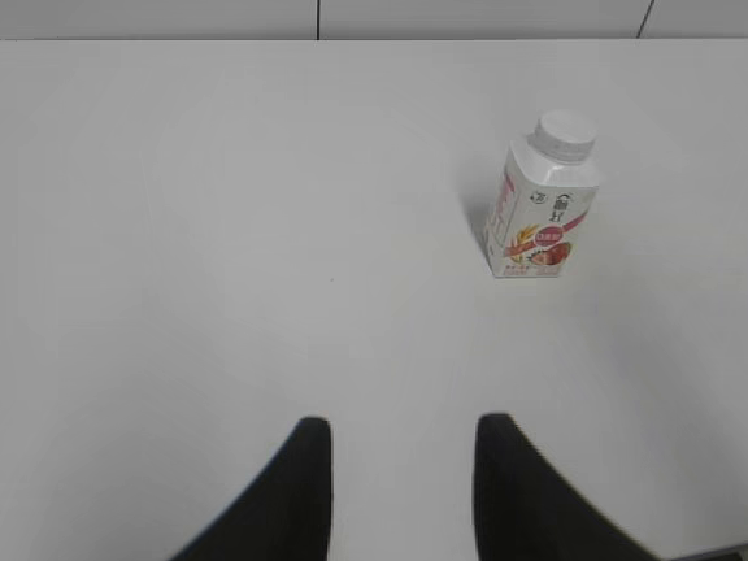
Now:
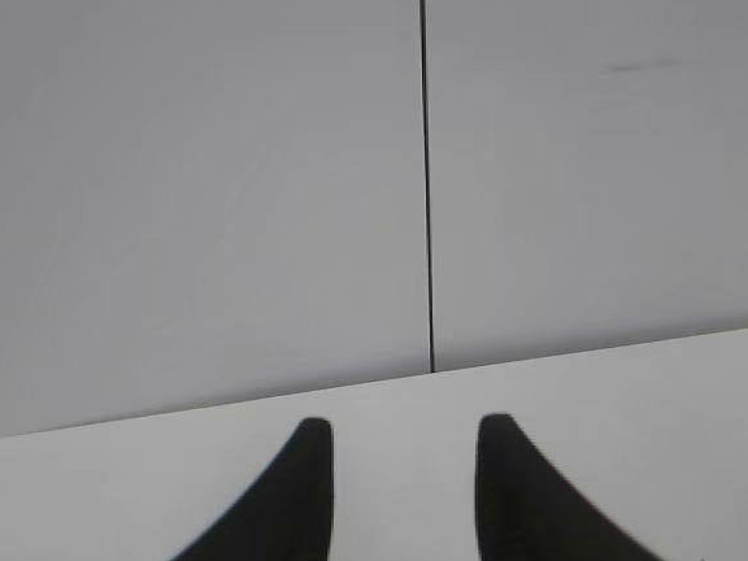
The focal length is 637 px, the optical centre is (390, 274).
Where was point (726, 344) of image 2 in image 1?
[572, 47]
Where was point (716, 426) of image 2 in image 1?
[548, 84]
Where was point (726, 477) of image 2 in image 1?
[544, 106]
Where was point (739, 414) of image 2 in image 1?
[564, 80]
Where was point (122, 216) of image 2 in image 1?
out of view
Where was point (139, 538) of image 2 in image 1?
[161, 92]
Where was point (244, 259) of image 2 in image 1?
out of view
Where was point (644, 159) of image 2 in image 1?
out of view
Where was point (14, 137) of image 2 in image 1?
out of view
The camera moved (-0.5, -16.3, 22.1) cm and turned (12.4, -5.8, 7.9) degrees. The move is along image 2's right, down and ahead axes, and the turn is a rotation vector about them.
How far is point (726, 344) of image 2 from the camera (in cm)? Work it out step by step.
Match in image 1: (572, 47)
Lens distortion: small
With the camera's turn undone = (572, 47) rotated by (-12.4, 5.8, -7.9) degrees = (608, 162)
Disparity in y = 162 − 344 = -182 px
Pixels from centre = 162 − 274 = -112 px
Depth = (focal length × move down − pixels from centre × move ahead) / disparity = (637 × (-16.3) − (-112) × 22.1) / (-182) = (-10383.1 − (-2475.2)) / (-182) = -7907.9 / (-182) = 43.4 cm
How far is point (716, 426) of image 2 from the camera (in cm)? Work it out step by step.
Match in image 1: (548, 84)
Lens distortion: small
With the camera's turn undone = (548, 84) rotated by (-12.4, 5.8, -7.9) degrees = (592, 200)
Disparity in y = 200 − 426 = -226 px
Pixels from centre = 200 − 274 = -74 px
Depth = (focal length × move down − pixels from centre × move ahead) / disparity = (637 × (-16.3) − (-74) × 22.1) / (-226) = (-10383.1 − (-1635.4)) / (-226) = -8747.7 / (-226) = 38.7 cm
